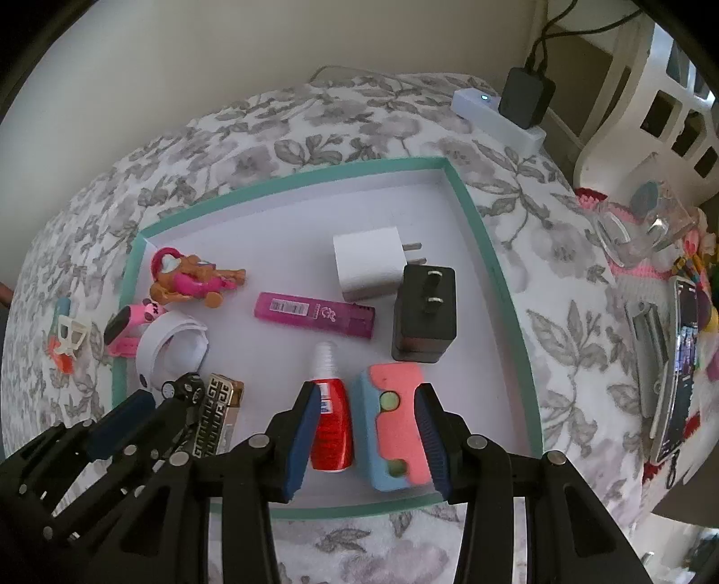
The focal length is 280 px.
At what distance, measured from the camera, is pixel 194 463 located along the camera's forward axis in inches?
2.53

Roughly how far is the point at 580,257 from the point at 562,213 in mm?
49

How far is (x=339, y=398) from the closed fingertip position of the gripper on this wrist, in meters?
0.02

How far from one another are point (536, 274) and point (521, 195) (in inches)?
3.34

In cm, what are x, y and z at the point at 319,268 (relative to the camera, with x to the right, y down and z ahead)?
(-3.2, -3.4, 19.1)

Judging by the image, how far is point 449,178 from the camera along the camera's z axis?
19.3 centimetres

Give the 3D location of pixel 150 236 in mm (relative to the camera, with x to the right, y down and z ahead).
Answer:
(-205, -77, 200)

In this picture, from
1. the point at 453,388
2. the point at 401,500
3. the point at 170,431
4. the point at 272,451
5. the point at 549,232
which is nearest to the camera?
the point at 272,451

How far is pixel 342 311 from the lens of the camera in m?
0.17

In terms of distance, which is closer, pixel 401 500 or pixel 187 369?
pixel 401 500

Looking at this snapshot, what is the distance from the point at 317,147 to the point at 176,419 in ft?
0.87

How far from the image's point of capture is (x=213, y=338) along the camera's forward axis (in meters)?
0.18

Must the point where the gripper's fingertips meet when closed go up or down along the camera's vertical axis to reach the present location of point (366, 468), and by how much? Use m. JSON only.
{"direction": "down", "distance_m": 0.045}

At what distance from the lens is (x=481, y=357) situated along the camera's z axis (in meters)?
0.17

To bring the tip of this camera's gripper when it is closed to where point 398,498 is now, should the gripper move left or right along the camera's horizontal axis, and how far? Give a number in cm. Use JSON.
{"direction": "right", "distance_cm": 2.0}

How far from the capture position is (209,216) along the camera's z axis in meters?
0.20

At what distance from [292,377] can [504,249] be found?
0.18 metres

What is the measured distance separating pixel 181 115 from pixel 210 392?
1.622 feet

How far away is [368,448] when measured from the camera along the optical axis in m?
0.13

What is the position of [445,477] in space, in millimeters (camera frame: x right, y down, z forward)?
(21, 42, 61)

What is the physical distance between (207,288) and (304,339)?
0.07 metres

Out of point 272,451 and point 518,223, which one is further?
point 518,223

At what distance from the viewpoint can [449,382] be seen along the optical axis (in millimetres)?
161

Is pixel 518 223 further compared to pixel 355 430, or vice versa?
pixel 518 223

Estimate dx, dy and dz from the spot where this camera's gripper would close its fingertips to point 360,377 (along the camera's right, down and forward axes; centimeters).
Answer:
(-0.3, -0.3, 2.0)

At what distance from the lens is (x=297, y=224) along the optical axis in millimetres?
206

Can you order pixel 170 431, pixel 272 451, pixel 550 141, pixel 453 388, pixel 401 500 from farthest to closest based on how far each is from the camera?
pixel 550 141, pixel 453 388, pixel 401 500, pixel 170 431, pixel 272 451
